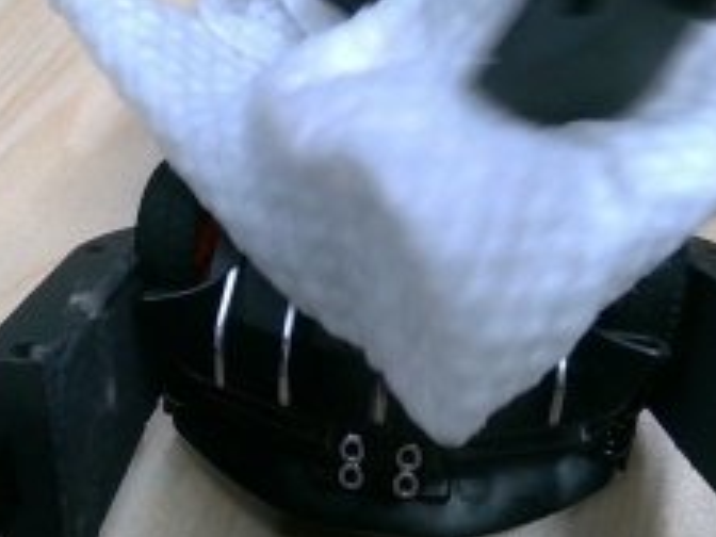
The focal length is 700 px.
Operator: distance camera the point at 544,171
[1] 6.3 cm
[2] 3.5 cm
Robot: 1
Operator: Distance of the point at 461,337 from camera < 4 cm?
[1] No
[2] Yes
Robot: 1
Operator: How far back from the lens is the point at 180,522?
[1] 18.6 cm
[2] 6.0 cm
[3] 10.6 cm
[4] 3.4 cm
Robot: 3
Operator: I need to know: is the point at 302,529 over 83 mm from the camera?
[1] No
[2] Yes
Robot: 2
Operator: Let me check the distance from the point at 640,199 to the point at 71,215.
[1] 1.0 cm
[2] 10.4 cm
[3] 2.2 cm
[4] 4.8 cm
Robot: 2
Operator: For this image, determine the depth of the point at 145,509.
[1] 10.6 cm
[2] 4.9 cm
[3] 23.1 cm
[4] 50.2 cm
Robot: 1
